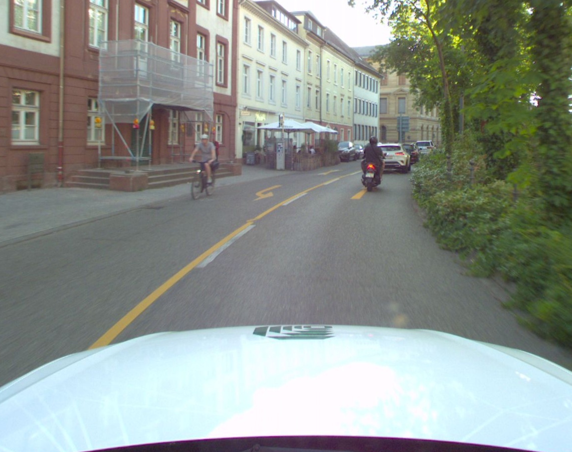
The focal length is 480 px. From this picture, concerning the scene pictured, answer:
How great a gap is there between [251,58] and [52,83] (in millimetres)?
17148

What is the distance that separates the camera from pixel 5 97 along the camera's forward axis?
1332 centimetres

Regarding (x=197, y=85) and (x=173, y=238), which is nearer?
(x=173, y=238)

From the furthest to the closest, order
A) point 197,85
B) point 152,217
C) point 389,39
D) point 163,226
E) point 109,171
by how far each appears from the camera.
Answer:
point 389,39 > point 197,85 > point 109,171 > point 152,217 > point 163,226

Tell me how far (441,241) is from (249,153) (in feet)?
77.3

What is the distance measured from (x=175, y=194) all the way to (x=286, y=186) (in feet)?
13.7

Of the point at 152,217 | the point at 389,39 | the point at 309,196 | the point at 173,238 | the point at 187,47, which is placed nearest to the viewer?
the point at 173,238

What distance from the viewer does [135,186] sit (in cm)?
1500

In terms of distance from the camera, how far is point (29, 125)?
15099 mm

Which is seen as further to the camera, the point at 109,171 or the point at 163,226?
the point at 109,171

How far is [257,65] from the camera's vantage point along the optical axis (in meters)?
31.1

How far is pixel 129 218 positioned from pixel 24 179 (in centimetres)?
614

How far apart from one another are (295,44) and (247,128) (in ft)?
32.3

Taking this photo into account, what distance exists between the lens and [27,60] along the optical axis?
13842 mm

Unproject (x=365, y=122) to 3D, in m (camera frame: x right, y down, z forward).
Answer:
(10.81, -13.86, 64.43)

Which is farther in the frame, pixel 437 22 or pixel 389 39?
pixel 389 39

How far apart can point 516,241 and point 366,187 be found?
1087 centimetres

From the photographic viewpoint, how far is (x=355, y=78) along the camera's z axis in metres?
59.4

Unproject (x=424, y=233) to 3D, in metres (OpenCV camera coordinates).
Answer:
(2.28, 0.11, 8.12)

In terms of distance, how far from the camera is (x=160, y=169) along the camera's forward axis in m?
18.0

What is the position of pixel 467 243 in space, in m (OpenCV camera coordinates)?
(2.47, 0.22, 6.74)

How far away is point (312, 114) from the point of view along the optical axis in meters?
45.0

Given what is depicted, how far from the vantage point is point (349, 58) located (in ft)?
181
